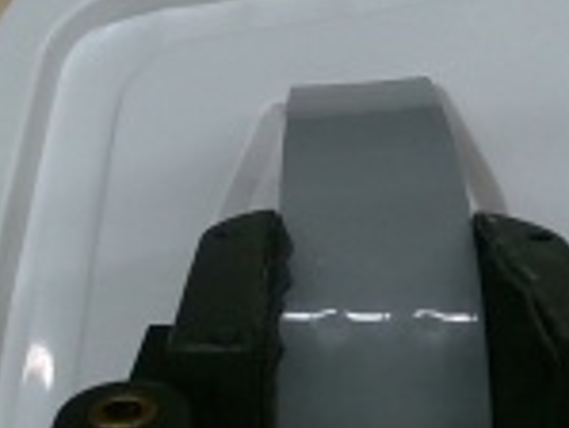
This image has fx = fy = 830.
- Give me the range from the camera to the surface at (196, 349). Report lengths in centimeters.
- Close to 7.7 centimeters.
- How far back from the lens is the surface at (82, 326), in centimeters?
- Maybe 18.4 centimeters.
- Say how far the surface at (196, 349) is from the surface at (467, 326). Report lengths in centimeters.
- About 3.3 centimeters, straight-line.
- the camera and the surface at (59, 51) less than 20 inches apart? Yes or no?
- yes
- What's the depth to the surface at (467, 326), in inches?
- The camera is 3.7 inches from the surface at (467, 326).
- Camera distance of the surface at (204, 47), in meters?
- It's roughly 0.213 meters from the lens.
